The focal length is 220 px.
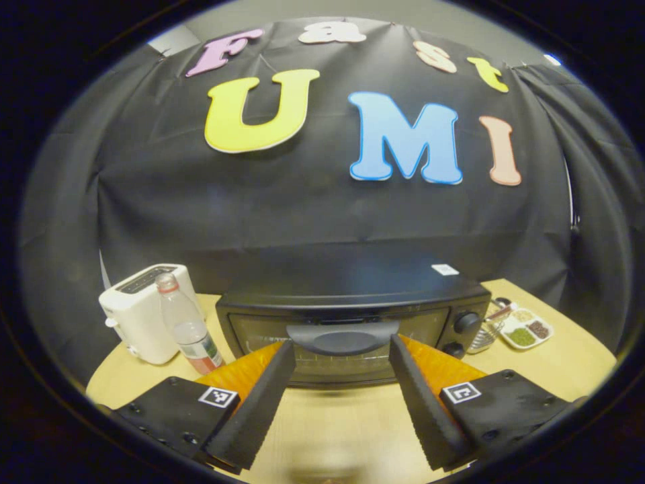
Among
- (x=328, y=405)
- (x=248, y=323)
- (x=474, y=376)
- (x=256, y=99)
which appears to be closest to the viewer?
(x=474, y=376)

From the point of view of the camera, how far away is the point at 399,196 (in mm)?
594

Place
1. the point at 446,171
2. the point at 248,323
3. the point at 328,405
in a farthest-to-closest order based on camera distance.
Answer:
the point at 446,171 > the point at 328,405 > the point at 248,323

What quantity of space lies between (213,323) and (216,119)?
659mm

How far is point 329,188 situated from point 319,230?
0.456 feet

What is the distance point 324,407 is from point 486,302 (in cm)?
28.2

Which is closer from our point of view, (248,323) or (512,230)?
(248,323)

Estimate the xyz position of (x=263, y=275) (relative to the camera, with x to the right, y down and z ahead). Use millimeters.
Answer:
(-80, 50, 276)

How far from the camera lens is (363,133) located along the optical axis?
548 mm

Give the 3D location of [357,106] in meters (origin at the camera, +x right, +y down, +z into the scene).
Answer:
(0.100, -0.472, 0.529)

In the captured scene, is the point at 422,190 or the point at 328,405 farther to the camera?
the point at 422,190

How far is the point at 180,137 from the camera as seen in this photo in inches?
19.69

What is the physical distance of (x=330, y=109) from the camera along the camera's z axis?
529 millimetres

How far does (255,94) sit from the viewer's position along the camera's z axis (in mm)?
499

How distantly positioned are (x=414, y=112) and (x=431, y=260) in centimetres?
58.1

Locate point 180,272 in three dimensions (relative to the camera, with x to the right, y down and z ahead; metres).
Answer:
(-0.322, 0.075, 0.404)

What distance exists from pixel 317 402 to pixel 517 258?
1.02 metres

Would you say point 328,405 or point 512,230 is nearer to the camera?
point 328,405

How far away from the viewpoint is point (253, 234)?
601 millimetres

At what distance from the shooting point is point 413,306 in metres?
0.19

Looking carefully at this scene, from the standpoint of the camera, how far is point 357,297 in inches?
8.24

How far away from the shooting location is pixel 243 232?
598mm

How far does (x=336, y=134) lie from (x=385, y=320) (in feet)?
1.86
